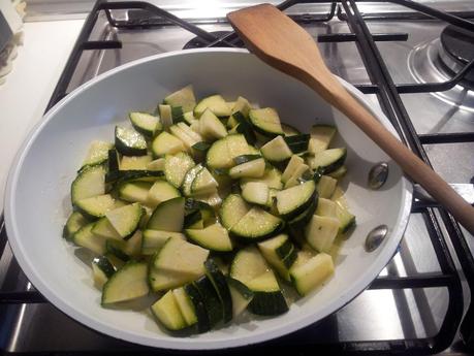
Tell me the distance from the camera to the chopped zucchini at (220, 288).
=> 15.7in
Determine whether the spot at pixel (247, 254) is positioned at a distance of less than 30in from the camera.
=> yes
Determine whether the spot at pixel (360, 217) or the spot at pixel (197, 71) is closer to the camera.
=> the spot at pixel (360, 217)
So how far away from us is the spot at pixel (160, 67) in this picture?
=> 20.5in
